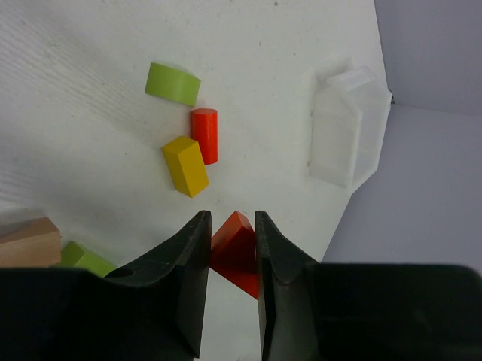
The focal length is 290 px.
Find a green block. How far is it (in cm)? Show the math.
Pixel: (168, 83)
Opposite edges: (148, 77), (197, 91)
Size in the image = √((197 − 148)² + (91 − 77)²) = 51 px
True size ≈ 4.5 cm
Depth = focal length × true size / size in the image = 290 × 4.5 / 51 = 25.6 cm
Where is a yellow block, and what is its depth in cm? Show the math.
Pixel: (183, 157)
Opposite edges: (177, 138), (196, 193)
Size in the image = √((196 − 177)² + (193 − 138)²) = 58 px
True size ≈ 5.6 cm
Depth = focal length × true size / size in the image = 290 × 5.6 / 58 = 28.0 cm
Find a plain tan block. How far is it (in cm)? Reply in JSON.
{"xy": [32, 246], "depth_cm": 18.7}
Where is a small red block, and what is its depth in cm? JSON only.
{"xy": [233, 244], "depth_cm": 12.6}
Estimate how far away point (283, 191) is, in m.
0.463
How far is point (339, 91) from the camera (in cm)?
41.5
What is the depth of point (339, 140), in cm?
44.2
